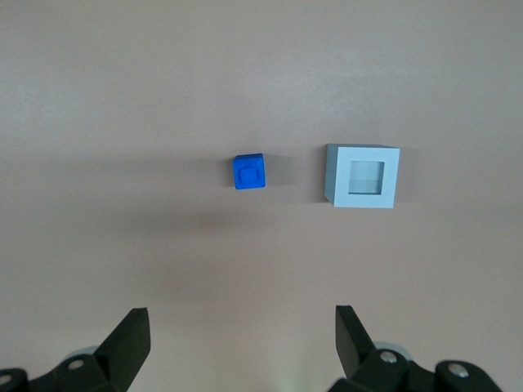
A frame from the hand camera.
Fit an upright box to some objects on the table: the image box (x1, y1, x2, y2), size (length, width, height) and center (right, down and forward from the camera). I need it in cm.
blue cube: [233, 154, 266, 189], [4.7, 4.6, 7.7], [-1.8, -4.2, 50.3] cm
light blue square block: [324, 144, 400, 208], [9.6, 9.2, 8.2], [15.2, -3.7, 50.1] cm

